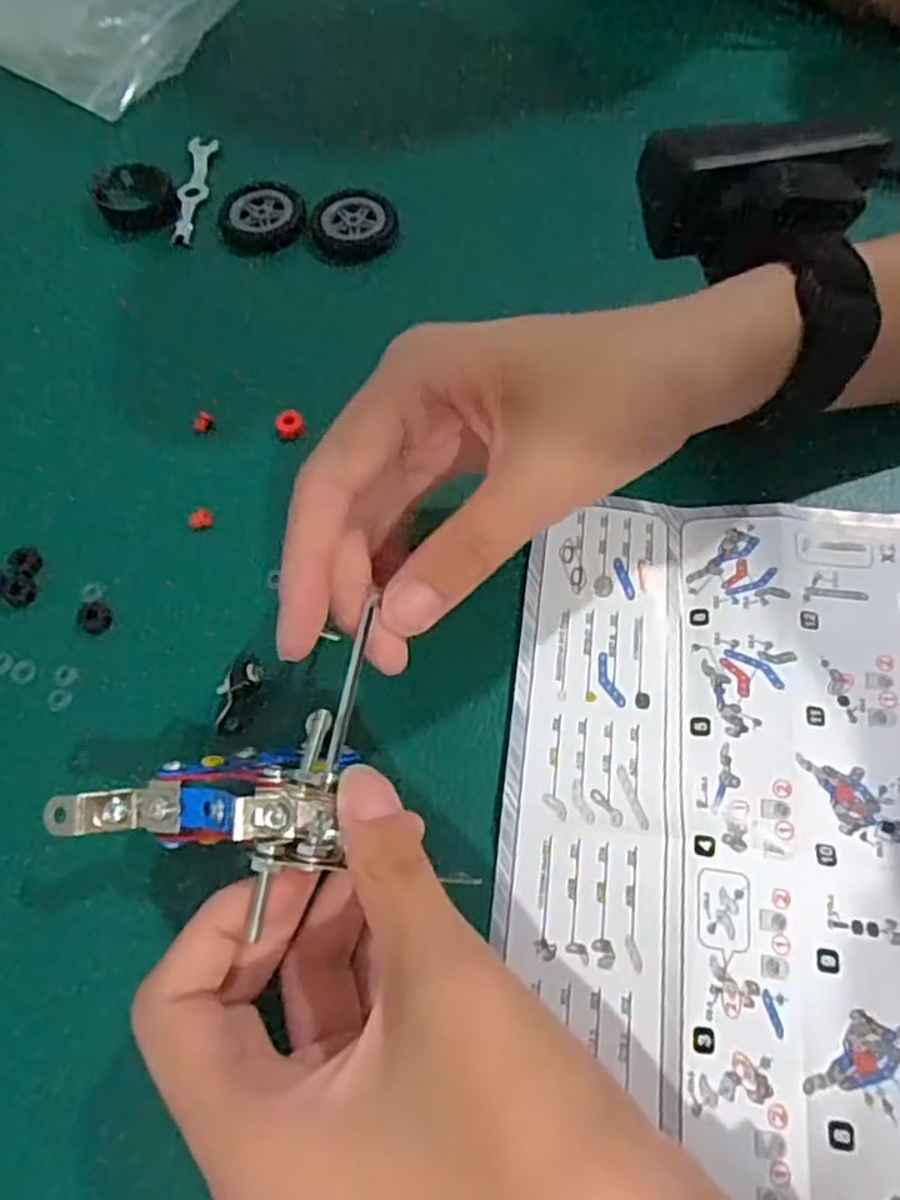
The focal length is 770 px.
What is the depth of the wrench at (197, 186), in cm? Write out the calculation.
Edges: (204, 139), (180, 246)
True size parallel to the image plane ≈ 5.0 cm
Size in the image = √((204 − 180)² + (246 − 139)²) = 110 px
Distance = focal length × true size ÷ size in the image = 770 × 5.0 ÷ 110 = 35.0 cm
